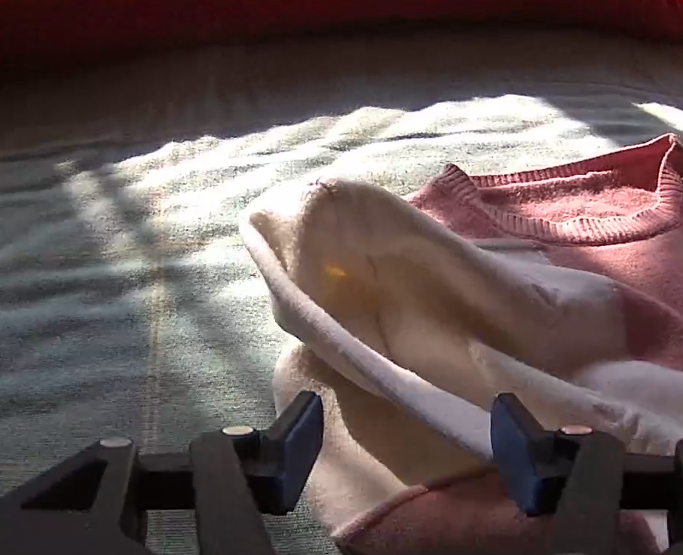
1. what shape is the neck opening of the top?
a flattened oval
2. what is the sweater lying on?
the sweater is lying on a pale greenish cloth.
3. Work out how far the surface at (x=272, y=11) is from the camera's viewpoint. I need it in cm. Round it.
54
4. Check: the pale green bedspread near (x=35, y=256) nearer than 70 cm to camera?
Yes
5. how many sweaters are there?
just one
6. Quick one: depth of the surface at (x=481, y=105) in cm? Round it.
49
